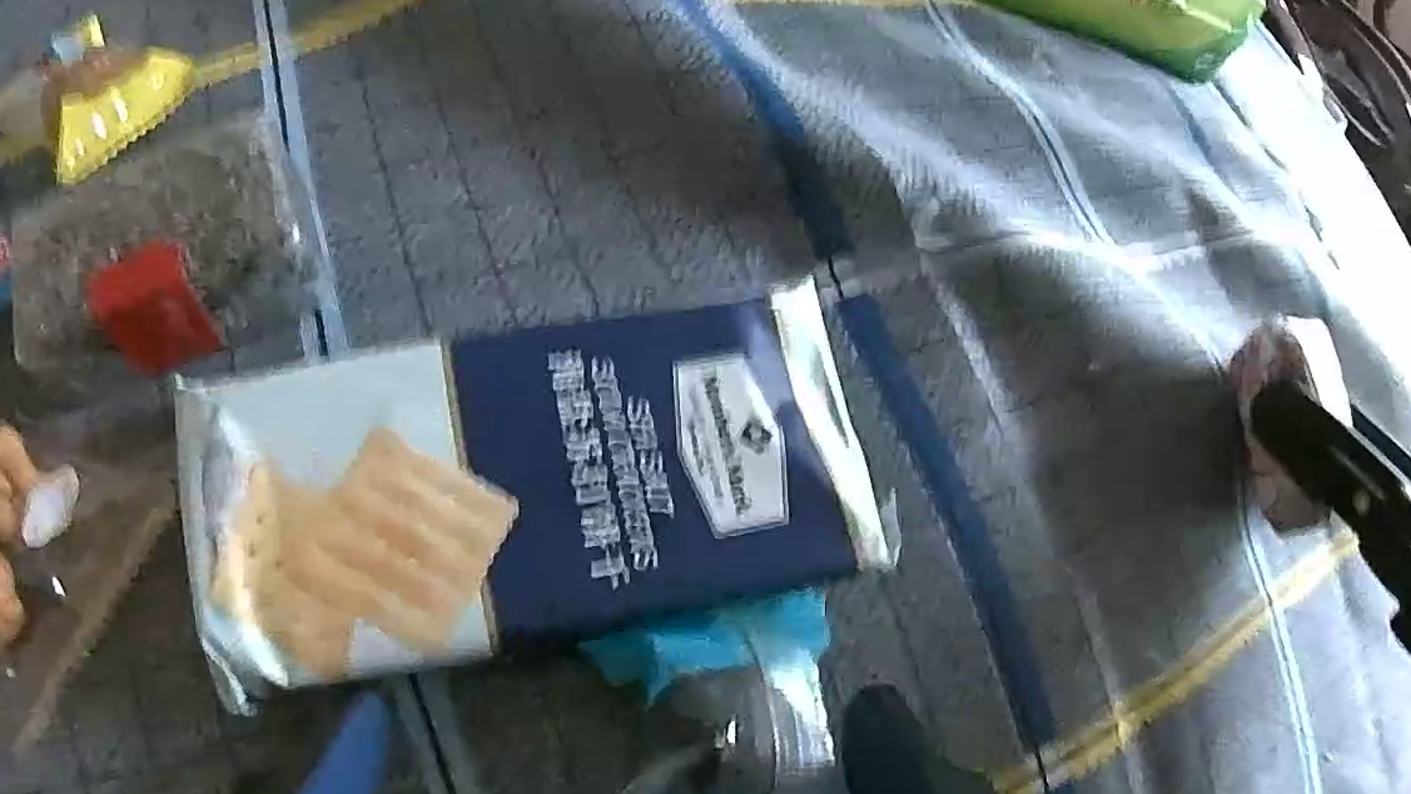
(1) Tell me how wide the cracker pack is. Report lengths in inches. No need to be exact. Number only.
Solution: 2
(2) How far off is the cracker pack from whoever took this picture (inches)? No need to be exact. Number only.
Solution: 4
